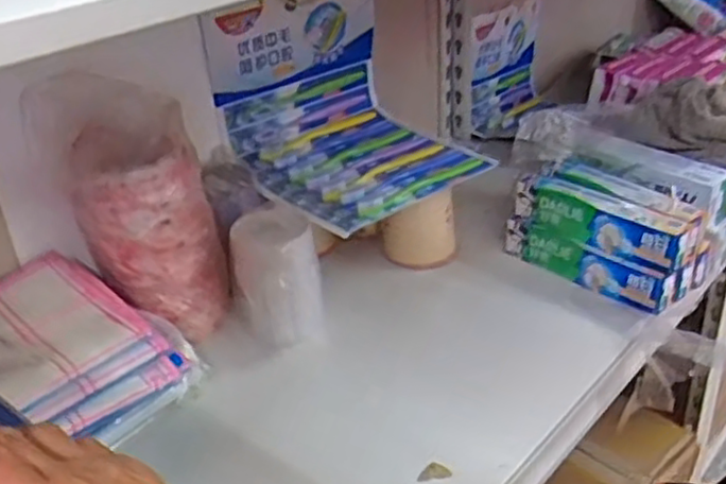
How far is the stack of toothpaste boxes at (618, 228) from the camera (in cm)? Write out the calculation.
Edge pixels: (514, 201), (707, 272)
True span ≈ 22.2 cm
Span in pixels = √((707 - 514)² + (272 - 201)²) = 206 px
Focal length ≈ 760 px
Distance from the camera = focal length · true span / span in pixels = 760 · 22.2 / 206 = 81.9 cm
